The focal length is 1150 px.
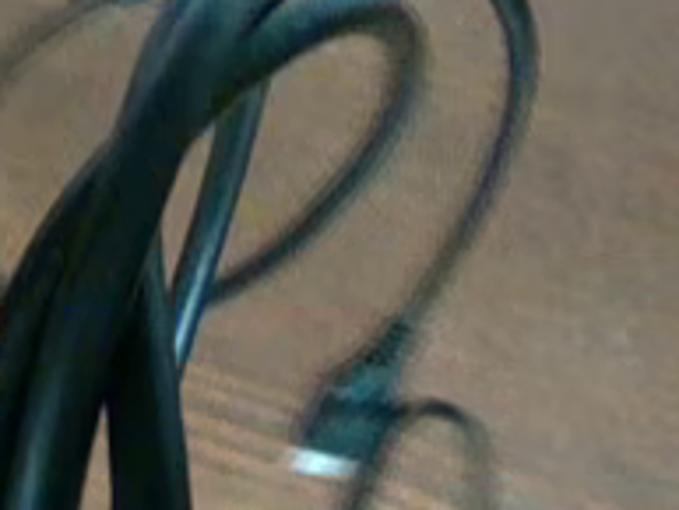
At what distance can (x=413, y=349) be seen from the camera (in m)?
0.472

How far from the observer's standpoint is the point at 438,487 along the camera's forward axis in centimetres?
46.1

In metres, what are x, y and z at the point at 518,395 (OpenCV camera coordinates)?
(0.071, 0.058, 0.477)

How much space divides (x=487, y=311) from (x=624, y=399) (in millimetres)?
66

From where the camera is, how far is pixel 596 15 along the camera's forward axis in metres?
0.527

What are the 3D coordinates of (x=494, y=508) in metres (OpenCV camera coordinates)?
(0.060, 0.101, 0.464)

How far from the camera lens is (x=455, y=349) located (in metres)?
0.476

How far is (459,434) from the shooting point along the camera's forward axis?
1.535ft

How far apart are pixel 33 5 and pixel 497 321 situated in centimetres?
23.4

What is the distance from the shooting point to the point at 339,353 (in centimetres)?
46.6

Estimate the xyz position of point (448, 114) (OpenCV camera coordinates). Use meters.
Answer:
(0.044, -0.059, 0.501)

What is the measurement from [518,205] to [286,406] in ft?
0.431

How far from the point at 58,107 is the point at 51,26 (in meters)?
0.036

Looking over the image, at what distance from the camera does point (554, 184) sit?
1.652 ft

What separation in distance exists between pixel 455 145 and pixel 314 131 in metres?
0.060

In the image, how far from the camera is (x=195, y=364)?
45.2 centimetres

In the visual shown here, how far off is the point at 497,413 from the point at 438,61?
0.152 metres

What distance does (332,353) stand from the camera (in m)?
0.465
